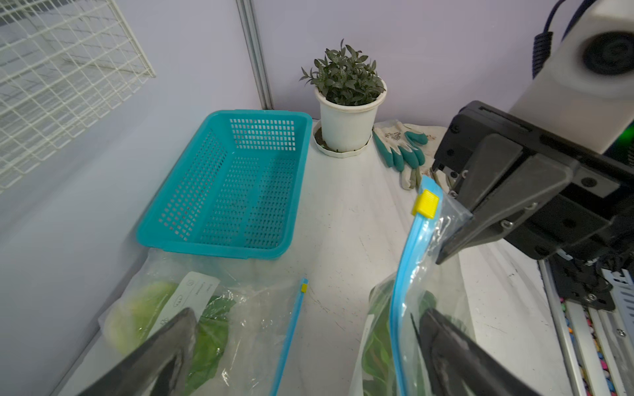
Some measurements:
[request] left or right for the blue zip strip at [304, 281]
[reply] left
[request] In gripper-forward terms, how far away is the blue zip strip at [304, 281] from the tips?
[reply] 232 millimetres
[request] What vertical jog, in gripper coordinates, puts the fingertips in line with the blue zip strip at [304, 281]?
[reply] down 224 millimetres
